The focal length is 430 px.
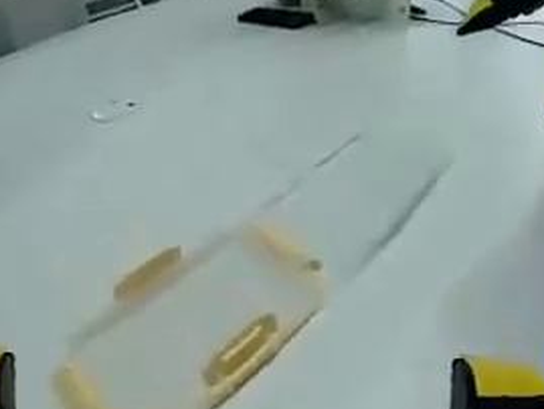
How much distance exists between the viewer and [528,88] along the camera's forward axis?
1.870 ft

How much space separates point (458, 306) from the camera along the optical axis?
11.37 inches

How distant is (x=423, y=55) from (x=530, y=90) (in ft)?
0.662

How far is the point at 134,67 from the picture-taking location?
707 millimetres

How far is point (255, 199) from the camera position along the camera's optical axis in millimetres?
398

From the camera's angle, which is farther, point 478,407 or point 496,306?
point 496,306

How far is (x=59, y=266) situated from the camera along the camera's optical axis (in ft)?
1.097

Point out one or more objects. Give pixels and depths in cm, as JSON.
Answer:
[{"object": "container", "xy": [187, 341], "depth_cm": 28.0}, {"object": "white table", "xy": [201, 110], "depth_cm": 55.1}]

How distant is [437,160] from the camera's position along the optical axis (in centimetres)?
43.2

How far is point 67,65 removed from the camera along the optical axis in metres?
0.758

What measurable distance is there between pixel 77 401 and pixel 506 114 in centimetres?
57.3

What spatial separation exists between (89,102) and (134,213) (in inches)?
12.17

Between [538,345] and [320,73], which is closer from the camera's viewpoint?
[538,345]

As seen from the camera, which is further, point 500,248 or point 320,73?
point 320,73

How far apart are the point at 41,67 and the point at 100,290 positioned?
26.51 inches

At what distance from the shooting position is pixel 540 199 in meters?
0.371

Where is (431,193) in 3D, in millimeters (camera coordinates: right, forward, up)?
(153, 392, 8)

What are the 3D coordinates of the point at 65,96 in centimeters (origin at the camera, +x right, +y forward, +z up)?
(-33.9, 63.2, 17.4)
